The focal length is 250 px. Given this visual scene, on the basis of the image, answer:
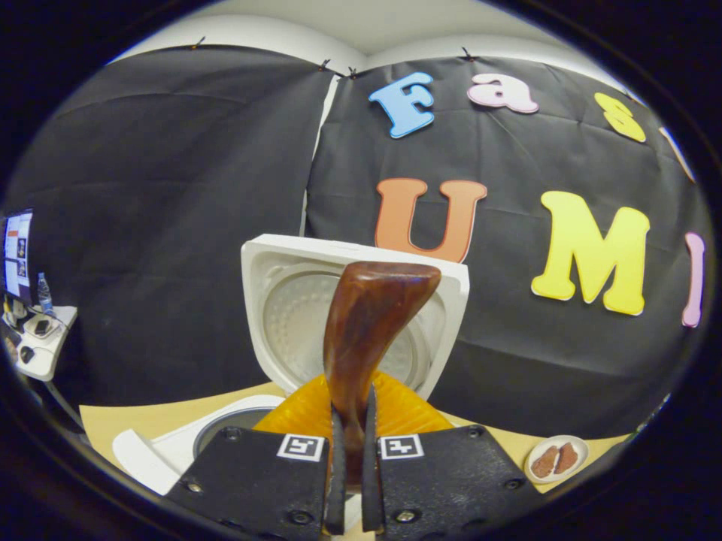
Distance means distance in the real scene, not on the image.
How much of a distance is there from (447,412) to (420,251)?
20.98 inches

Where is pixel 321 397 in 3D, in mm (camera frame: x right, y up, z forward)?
(-19, -71, 102)

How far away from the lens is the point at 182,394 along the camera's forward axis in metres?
0.671

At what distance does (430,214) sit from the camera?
1.965 ft

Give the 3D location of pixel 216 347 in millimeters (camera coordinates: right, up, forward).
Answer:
(-577, -351, 800)

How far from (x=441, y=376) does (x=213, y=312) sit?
81.8 cm

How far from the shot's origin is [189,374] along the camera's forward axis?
2.316 feet

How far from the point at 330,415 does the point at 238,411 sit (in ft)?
0.836

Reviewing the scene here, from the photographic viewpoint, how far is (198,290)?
722 mm

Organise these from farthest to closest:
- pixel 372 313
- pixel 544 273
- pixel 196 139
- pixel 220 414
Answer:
pixel 196 139 → pixel 544 273 → pixel 220 414 → pixel 372 313

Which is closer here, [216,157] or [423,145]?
[423,145]

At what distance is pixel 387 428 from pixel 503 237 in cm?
58.4

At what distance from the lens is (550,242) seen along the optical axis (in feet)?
1.496

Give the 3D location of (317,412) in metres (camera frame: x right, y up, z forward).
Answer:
(-0.019, -0.072, 0.089)

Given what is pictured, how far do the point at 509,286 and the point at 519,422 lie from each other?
48.0 cm

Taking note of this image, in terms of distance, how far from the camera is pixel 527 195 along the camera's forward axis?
486 mm

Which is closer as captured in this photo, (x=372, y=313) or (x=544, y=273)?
(x=372, y=313)

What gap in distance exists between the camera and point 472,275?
1.824 feet

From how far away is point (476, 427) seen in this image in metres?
0.063

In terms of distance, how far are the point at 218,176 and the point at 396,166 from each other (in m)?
0.615

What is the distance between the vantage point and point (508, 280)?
20.36 inches

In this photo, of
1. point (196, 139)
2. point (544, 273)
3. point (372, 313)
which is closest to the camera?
point (372, 313)

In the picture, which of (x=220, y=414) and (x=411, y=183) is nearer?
(x=220, y=414)
